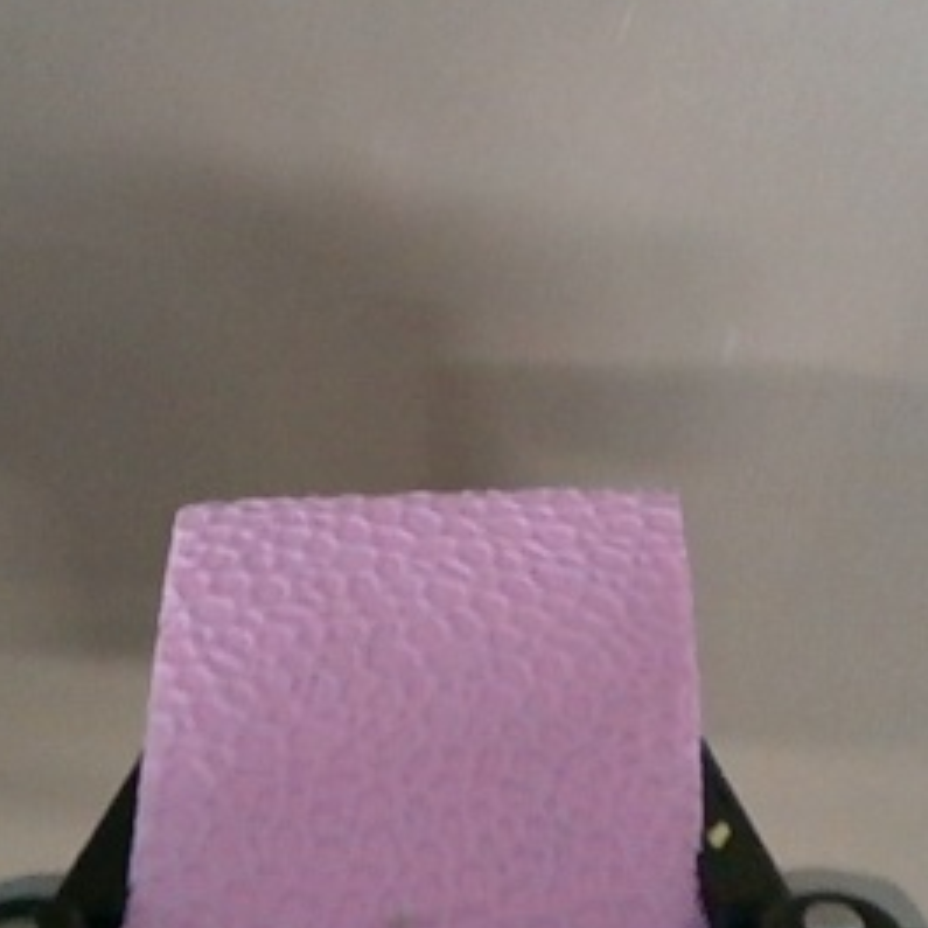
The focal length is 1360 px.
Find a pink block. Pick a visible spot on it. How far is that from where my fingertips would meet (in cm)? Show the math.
Where the fingertips would meet: at (433, 786), depth ~ 16.4 cm
Pink block: at (425, 751), depth ~ 13.4 cm
Forward = object depth - fingertip depth = 13.4 - 16.4 = -3.0 cm
Right of the fingertips ~ 0.1 cm
Down from the fingertips ~ -1.4 cm
Straight-line distance = sqrt(forward**2 + right**2 + down**2) = sqrt((-3.0)**2 + 0.1**2 + (-1.4)**2) = 3.3 cm
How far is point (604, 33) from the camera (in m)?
0.19
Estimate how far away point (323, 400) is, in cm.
21.7
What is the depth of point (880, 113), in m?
0.19
